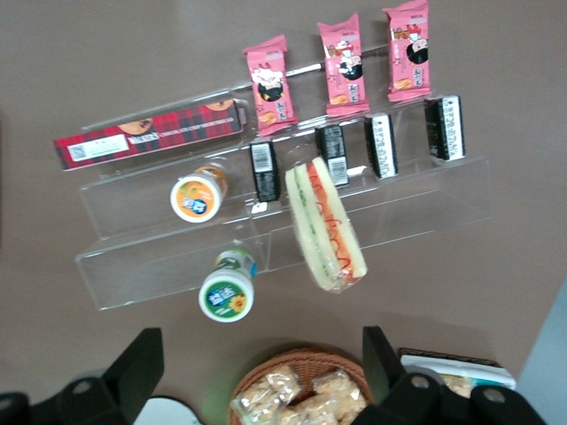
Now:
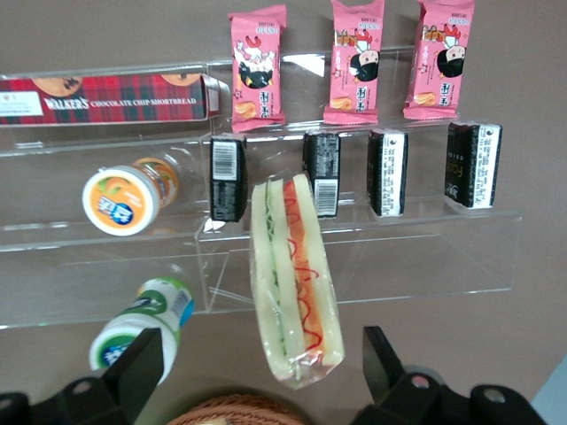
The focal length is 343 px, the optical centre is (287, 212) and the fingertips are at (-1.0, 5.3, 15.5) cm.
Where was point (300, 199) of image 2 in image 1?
[320, 174]
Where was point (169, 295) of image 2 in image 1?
[239, 259]
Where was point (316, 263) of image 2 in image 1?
[339, 214]
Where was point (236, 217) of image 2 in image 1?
[276, 197]
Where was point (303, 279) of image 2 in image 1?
[331, 226]
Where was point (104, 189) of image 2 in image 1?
[184, 191]
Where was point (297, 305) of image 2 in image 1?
[330, 244]
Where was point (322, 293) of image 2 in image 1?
[346, 233]
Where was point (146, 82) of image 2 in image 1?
[196, 112]
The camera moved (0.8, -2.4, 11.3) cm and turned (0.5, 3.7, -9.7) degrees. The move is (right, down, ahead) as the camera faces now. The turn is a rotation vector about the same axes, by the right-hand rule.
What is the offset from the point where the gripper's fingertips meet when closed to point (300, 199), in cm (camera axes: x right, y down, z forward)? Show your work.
Match in image 1: (320, 174)
Lens distortion: small
Corrected for the turn = (320, 174) rotated by (-0.5, -3.7, 9.7) degrees = (303, 181)
Shift in y = 181 − 199 = -18 px
Pixels from centre = 181 − 212 = -31 px
Depth = (focal length × move down − pixels from centre × move ahead) / shift = (343 × (-2.4) − (-31) × 11.3) / (-18) = (-823.2 − (-350.3)) / (-18) = -472.9 / (-18) = 26.3 cm
Right of the camera = (x − centre x) × depth / focal length = (300 − 287) × 26.3 / 343 = 1.0 cm
Down from the camera = (y − centre y) × depth / focal length = (199 − 212) × 26.3 / 343 = -1.0 cm
Offset = (right, down, depth) − fingertips = (1.0, -1.0, 26.3) − (-1.0, 5.3, 15.5) = (2.0, -6.3, 10.8) cm
If I closed now, would that point be between the fingertips? no
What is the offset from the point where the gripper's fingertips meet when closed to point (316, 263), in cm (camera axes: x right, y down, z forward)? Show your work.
Match in image 1: (339, 214)
Lens distortion: small
Corrected for the turn = (339, 214) rotated by (-0.5, -3.7, 9.7) degrees = (315, 224)
Shift in y = 224 − 263 = -39 px
Pixels from centre = 224 − 212 = 12 px
Depth = (focal length × move down − pixels from centre × move ahead) / shift = (343 × (-2.4) − 12 × 11.3) / (-39) = (-823.2 − 135.6) / (-39) = -958.8 / (-39) = 24.6 cm
Right of the camera = (x − centre x) × depth / focal length = (316 − 287) × 24.6 / 343 = 2.1 cm
Down from the camera = (y − centre y) × depth / focal length = (263 − 212) × 24.6 / 343 = 3.7 cm
Offset = (right, down, depth) − fingertips = (2.1, 3.7, 24.6) − (-1.0, 5.3, 15.5) = (3.1, -1.6, 9.1) cm
If I closed now, would that point be between the fingertips? no
